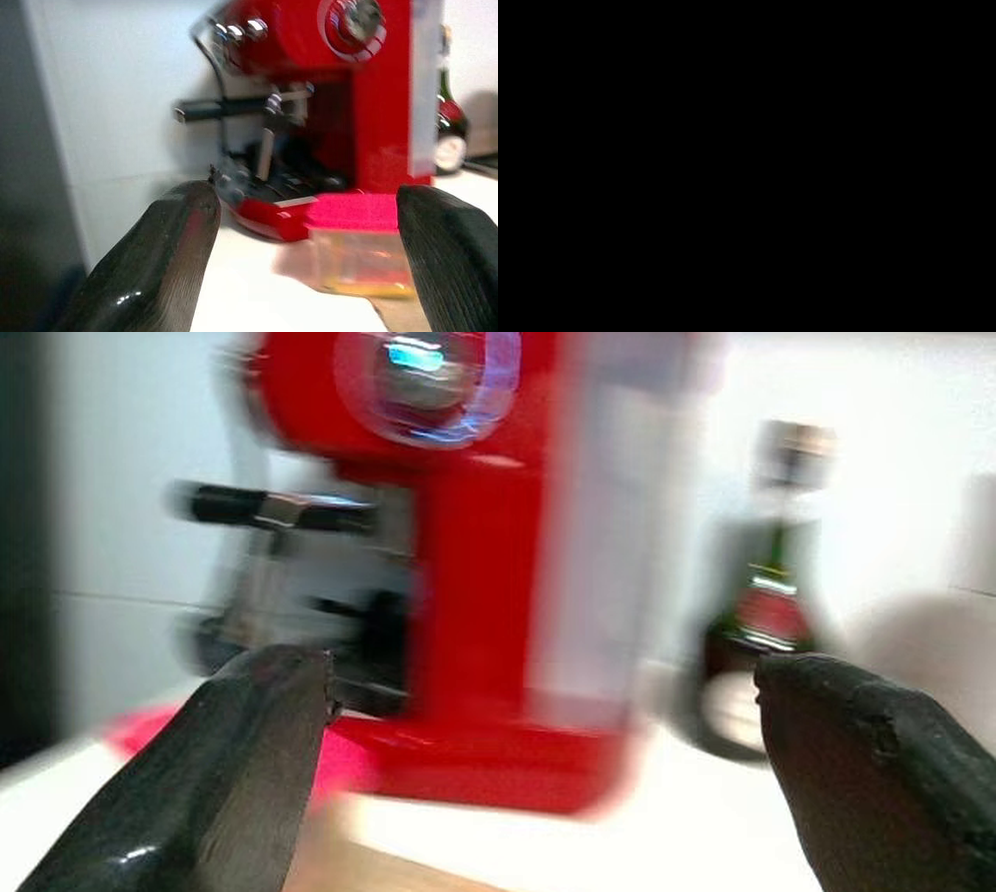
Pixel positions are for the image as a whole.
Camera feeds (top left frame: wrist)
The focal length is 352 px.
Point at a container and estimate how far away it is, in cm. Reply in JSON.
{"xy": [361, 241], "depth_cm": 27.4}
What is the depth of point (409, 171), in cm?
42.8
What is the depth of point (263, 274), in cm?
33.8
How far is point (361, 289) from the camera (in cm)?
28.9
